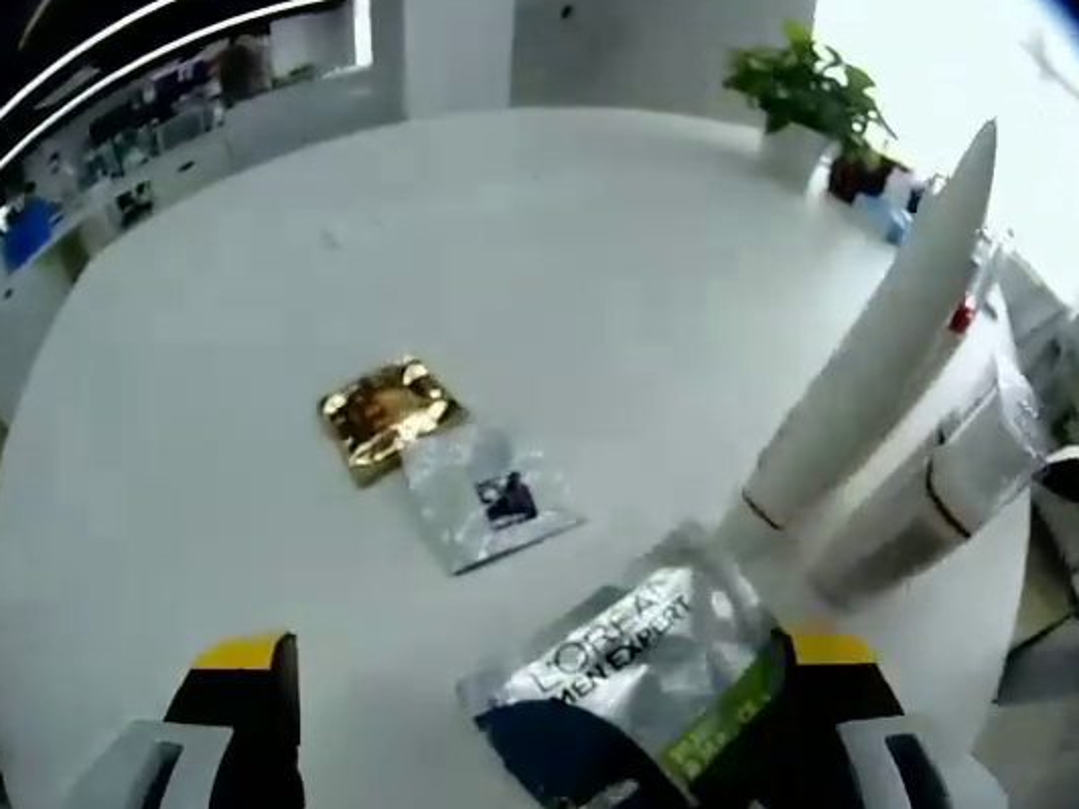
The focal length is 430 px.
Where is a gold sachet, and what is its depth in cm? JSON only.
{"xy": [394, 404], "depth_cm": 21.1}
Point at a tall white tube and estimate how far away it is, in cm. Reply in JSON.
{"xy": [840, 428], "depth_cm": 9.8}
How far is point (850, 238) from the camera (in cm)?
43.9
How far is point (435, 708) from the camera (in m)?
0.130
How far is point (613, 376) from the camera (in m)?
0.227
